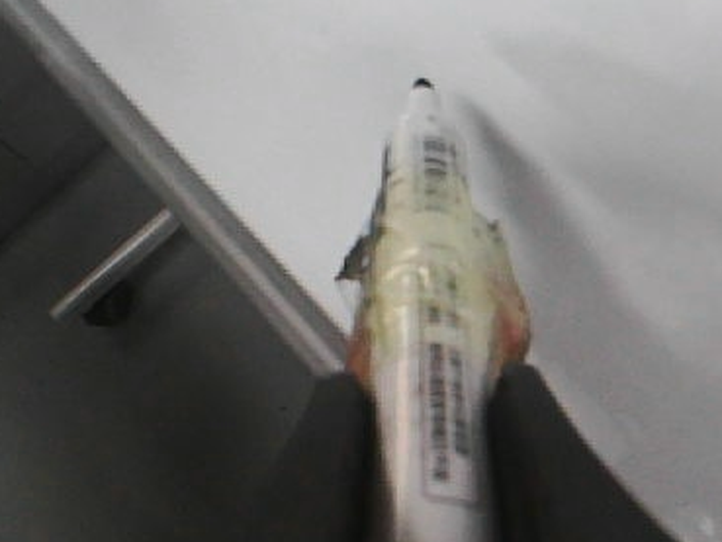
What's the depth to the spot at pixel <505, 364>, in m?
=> 0.12 m
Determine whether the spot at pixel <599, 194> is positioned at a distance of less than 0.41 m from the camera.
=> Yes
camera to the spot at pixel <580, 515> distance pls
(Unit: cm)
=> 8 cm
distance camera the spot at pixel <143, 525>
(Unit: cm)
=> 121 cm
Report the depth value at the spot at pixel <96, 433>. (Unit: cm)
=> 127 cm
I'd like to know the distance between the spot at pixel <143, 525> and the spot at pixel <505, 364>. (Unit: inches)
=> 46 in
